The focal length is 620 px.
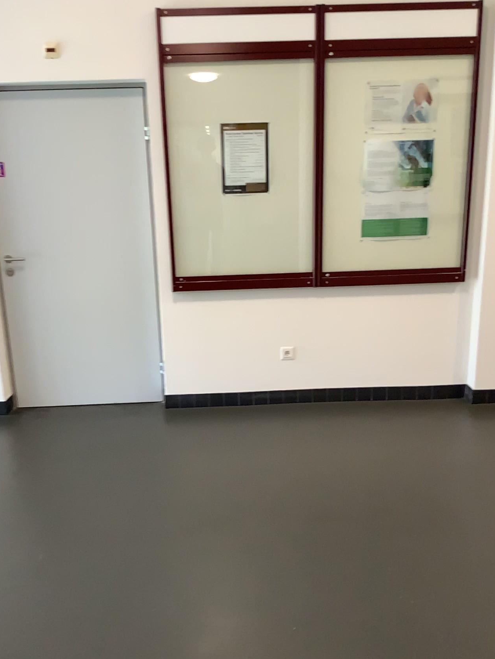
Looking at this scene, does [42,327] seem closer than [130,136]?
No

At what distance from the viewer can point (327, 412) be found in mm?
3980

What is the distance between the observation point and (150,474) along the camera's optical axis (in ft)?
10.6

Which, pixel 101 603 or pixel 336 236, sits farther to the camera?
pixel 336 236

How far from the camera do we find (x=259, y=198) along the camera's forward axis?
378 centimetres

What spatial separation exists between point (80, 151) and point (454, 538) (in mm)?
2950

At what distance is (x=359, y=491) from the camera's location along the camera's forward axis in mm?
3029

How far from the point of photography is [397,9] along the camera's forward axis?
11.6 feet

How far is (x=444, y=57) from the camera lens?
142 inches

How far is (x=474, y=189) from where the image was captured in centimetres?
381

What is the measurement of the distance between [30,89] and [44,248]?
95cm

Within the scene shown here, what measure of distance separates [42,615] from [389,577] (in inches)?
50.9

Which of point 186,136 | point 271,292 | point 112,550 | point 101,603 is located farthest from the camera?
point 271,292

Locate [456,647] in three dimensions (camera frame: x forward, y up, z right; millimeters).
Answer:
(2066, -1042, 684)

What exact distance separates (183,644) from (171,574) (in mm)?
375

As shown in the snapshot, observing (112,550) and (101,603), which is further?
(112,550)

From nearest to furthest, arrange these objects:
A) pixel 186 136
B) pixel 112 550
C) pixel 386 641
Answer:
pixel 386 641, pixel 112 550, pixel 186 136

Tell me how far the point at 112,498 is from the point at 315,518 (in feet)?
3.22

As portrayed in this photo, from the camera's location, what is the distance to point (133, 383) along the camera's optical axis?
4.20 metres

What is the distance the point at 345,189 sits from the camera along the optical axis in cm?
379

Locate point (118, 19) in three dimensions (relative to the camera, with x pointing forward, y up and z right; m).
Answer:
(3.49, 1.75, -0.73)

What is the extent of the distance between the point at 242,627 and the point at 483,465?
1.68m

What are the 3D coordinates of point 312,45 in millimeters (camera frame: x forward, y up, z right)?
(3540, 1620, 372)
